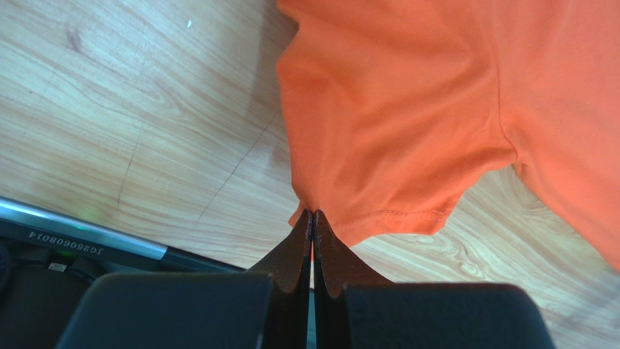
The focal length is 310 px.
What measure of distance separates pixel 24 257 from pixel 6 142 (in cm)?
5.7

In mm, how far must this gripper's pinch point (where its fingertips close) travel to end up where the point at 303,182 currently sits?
20

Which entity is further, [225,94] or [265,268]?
[225,94]

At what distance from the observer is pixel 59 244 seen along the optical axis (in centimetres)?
16.7

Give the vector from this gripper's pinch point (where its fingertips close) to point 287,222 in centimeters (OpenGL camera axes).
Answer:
(-1.7, -1.1, -5.7)

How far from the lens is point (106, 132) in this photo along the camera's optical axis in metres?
0.15

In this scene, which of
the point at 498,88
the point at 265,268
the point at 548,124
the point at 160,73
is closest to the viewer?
the point at 265,268

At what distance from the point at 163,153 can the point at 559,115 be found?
0.26m

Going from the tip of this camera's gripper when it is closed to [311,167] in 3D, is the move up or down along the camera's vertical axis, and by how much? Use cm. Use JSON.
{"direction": "up", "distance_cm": 2.3}

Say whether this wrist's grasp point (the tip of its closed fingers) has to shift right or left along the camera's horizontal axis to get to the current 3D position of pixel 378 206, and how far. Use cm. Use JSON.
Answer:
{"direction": "right", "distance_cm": 4.4}

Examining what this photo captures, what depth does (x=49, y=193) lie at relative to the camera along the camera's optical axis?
0.16 metres

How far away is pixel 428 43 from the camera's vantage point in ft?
0.56

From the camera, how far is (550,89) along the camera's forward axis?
0.21 metres

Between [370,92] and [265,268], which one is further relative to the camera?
[370,92]

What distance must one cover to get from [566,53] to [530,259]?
20.7 cm

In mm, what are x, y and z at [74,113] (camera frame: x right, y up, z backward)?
(-110, 29, -142)

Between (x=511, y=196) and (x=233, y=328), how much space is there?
0.28 meters

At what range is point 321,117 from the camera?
0.16m

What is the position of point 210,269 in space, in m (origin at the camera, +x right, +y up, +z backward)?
(-0.070, -0.061, -0.208)

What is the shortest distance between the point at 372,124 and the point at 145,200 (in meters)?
0.13

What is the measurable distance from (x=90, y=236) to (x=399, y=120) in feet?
0.62

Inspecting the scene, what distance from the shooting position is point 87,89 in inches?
5.45

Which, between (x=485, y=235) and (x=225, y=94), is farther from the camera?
(x=485, y=235)

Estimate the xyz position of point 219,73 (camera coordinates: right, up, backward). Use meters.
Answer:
(-0.046, 0.050, -0.149)

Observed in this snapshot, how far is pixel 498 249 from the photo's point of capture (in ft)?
0.94

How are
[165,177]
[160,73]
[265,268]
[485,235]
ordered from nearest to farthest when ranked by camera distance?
1. [265,268]
2. [160,73]
3. [165,177]
4. [485,235]

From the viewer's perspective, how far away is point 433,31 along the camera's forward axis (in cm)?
16.8
